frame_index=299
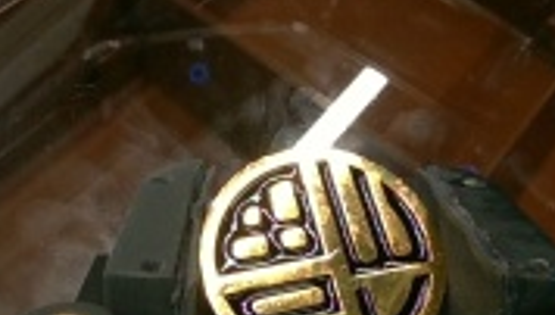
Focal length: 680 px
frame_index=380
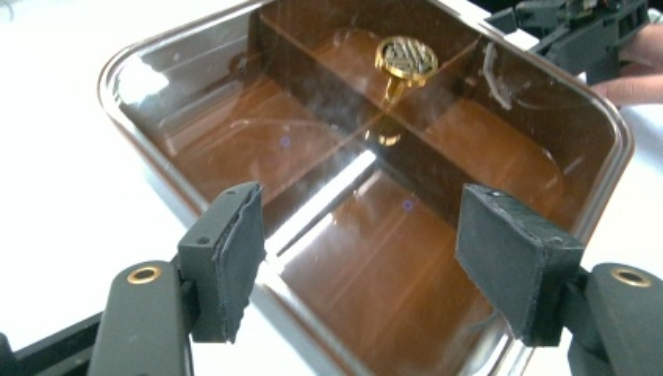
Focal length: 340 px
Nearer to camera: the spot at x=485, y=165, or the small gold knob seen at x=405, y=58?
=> small gold knob seen at x=405, y=58
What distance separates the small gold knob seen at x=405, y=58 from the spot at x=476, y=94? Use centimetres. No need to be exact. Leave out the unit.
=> 15
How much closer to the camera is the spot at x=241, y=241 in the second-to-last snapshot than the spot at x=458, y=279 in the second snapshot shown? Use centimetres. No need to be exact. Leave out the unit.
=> 12
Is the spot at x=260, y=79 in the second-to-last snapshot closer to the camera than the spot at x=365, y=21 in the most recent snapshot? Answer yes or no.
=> yes
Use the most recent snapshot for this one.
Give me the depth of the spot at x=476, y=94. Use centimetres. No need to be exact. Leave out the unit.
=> 30
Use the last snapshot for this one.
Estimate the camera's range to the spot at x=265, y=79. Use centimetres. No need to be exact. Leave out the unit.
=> 28
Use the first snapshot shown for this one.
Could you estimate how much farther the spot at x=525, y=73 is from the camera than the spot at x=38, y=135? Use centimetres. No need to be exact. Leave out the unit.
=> 5
